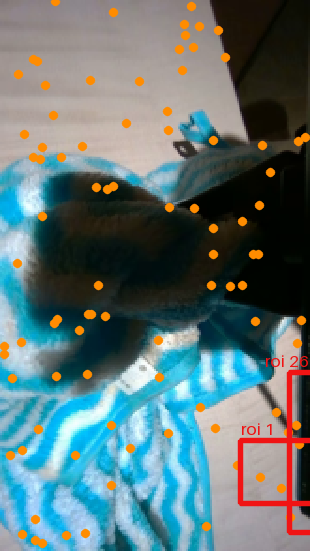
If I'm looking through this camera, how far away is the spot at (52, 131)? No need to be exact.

8 inches

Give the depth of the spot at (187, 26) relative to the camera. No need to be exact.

10 inches

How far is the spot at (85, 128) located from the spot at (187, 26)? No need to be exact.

5 inches

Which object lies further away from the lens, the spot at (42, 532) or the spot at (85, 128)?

The spot at (85, 128)

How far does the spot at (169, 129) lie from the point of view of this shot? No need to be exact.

9 inches

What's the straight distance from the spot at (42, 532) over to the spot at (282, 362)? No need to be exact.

8 inches

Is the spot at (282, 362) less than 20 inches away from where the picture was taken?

Yes

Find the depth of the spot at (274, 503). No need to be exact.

9 inches

